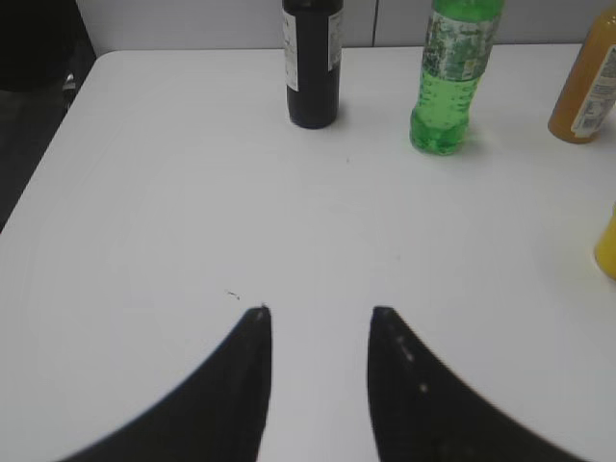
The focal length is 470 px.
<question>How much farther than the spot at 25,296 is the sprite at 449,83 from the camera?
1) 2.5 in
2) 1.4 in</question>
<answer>1</answer>
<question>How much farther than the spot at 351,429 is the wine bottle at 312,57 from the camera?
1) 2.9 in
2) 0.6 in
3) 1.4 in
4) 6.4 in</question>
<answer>4</answer>
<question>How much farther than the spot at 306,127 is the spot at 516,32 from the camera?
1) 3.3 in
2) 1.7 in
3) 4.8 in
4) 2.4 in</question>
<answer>3</answer>
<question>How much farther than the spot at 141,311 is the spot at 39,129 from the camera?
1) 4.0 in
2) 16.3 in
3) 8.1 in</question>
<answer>3</answer>
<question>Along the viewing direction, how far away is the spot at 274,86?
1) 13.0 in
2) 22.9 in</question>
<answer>2</answer>
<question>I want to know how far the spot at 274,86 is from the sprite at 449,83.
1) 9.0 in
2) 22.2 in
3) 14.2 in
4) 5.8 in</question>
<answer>1</answer>
